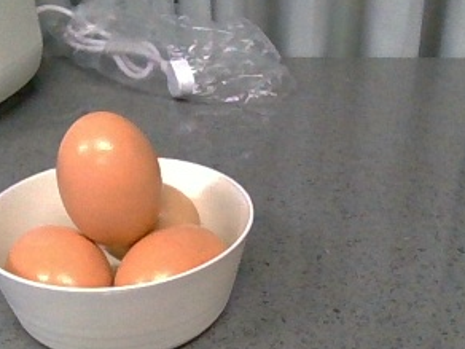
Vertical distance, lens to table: 17.8 centimetres
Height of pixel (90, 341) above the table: 1.8 centimetres
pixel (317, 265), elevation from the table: 0.0 centimetres
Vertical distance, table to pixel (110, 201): 6.1 centimetres
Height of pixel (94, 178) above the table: 7.0 centimetres
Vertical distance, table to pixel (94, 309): 3.8 centimetres
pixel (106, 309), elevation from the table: 3.8 centimetres
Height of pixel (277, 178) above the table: 0.0 centimetres
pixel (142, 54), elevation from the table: 2.6 centimetres
